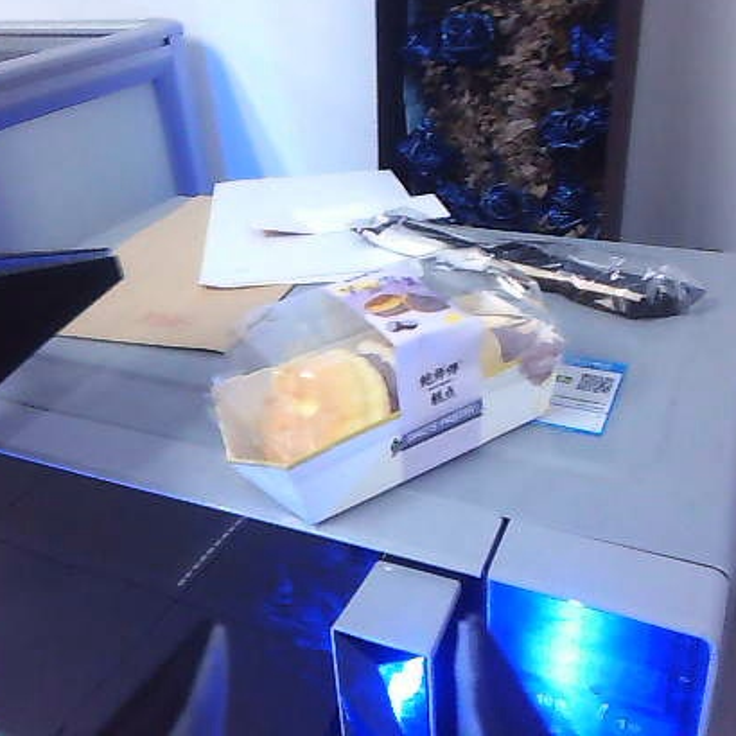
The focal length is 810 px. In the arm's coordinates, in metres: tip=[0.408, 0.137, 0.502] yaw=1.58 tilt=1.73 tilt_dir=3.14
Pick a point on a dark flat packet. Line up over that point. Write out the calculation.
Dark flat packet: pixel (552, 268)
Where the gripper would land: below the picture
Error right in the picture ≈ 0.080 m
Error up in the picture ≈ 0.384 m
Picture right, in the arm's axes = (cos(yaw), sin(yaw)) = (cos(1.58), sin(1.58)) = (-0.009, 1.000)
Picture up, in the arm's axes = (-sin(yaw), cos(yaw)) = (-1.000, -0.009)
Move = error right · picture right + error up · picture up = 0.080 · (-0.009, 1.000) + 0.384 · (-1.000, -0.009) = (-0.385, 0.077) m
Goal = tip + move = (0.408, 0.137) + (-0.385, 0.077) = (0.023, 0.214) m
Length of the move = √((-0.385)² + 0.077²) = 0.393 m
Lined up before the move (within 0.02 m)? 0.393 ≥ 0.02, so no
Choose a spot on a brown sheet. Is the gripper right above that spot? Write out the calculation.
Brown sheet: pixel (184, 288)
Where the gripper would land: below the picture
Error right in the picture ≈ -0.145 m
Error up in the picture ≈ 0.390 m
Picture right, in the arm's axes = (cos(yaw), sin(yaw)) = (cos(1.58), sin(1.58)) = (-0.009, 1.000)
Picture up, in the arm's axes = (-sin(yaw), cos(yaw)) = (-1.000, -0.009)
Move = error right · picture right + error up · picture up = -0.145 · (-0.009, 1.000) + 0.390 · (-1.000, -0.009) = (-0.389, -0.149) m
Goal = tip + move = (0.408, 0.137) + (-0.389, -0.149) = (0.019, -0.012) m
Length of the move = √((-0.389)² + (-0.149)²) = 0.417 m
Lined up (within 0.02 m)? 0.417 ≥ 0.02, so no
